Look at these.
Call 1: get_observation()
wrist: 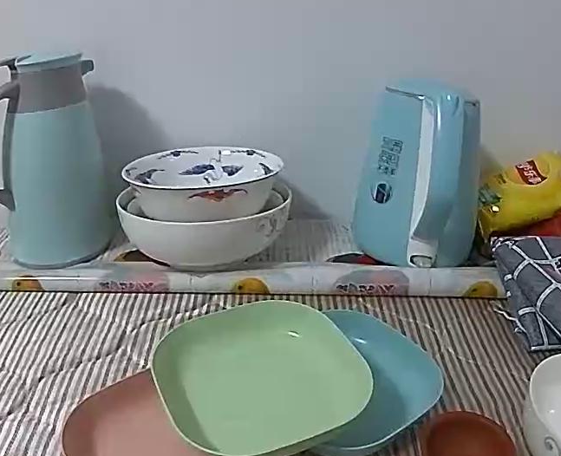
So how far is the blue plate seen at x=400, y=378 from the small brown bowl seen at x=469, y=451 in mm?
92 mm
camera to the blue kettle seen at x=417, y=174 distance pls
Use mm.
550 mm
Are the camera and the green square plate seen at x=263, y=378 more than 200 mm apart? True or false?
True
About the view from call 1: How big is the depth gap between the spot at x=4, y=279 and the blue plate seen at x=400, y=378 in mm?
118 mm
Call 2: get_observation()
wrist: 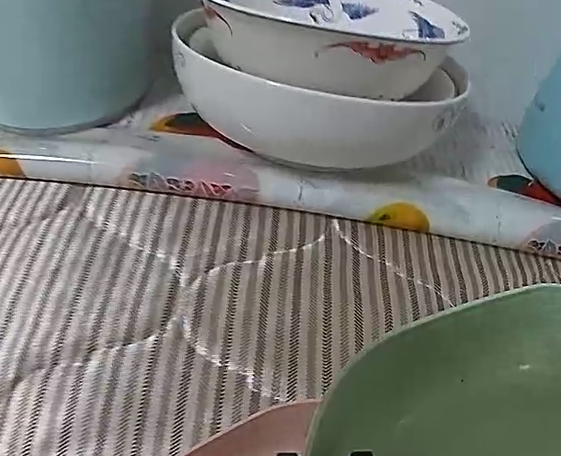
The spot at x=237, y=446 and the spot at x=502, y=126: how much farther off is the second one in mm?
281 mm
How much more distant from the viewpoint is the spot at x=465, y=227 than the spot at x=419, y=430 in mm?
183 mm
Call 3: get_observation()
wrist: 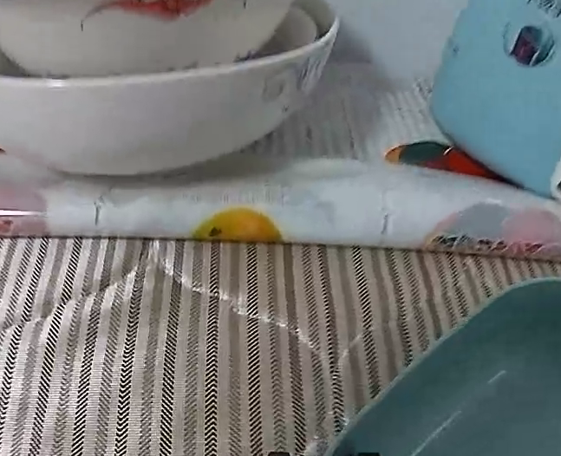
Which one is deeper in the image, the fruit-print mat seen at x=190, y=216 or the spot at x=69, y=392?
The fruit-print mat seen at x=190, y=216
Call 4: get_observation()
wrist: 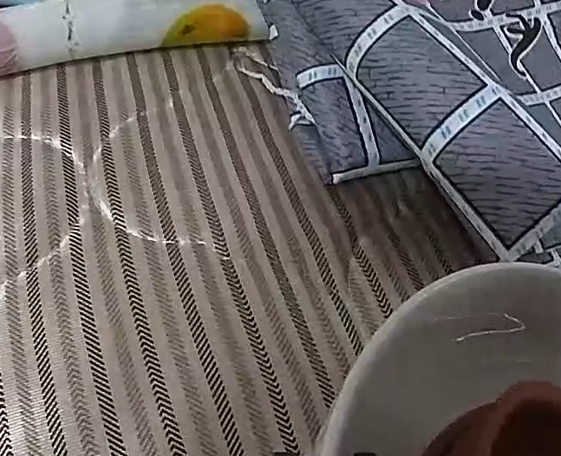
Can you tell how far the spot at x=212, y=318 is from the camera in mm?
164 mm
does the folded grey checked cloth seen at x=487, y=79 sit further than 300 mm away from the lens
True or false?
False
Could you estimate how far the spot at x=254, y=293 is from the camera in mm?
173 mm
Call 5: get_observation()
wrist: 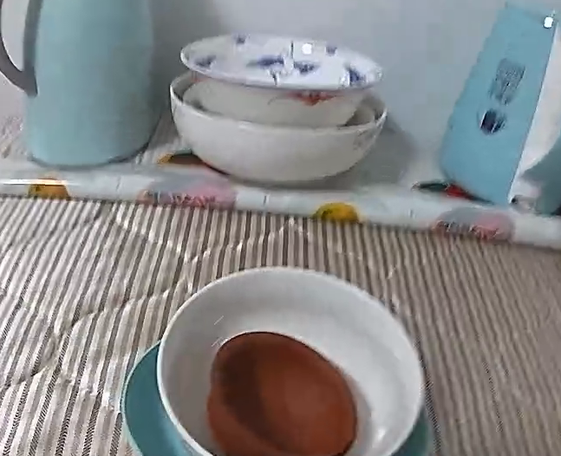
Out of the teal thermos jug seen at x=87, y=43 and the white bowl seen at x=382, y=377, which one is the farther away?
The teal thermos jug
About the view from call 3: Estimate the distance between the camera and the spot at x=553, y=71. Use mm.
245 mm
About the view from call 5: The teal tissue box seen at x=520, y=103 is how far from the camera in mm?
451 mm
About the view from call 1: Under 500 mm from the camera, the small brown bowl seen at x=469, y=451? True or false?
True
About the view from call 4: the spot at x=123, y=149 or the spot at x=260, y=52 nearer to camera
The spot at x=123, y=149
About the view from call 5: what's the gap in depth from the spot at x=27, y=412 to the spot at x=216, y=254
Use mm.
128 mm
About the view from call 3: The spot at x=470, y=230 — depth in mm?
239 mm
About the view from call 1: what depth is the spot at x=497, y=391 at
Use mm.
428 mm
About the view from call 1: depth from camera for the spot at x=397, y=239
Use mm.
583 mm
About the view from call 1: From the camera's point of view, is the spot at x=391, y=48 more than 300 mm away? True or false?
True
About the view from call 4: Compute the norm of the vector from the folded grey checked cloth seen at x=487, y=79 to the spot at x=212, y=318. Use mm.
119 mm
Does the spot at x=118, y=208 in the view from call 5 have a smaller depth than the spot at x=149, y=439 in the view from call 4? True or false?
False
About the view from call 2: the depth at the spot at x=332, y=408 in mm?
108 mm
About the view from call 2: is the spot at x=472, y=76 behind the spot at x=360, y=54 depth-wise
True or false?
True
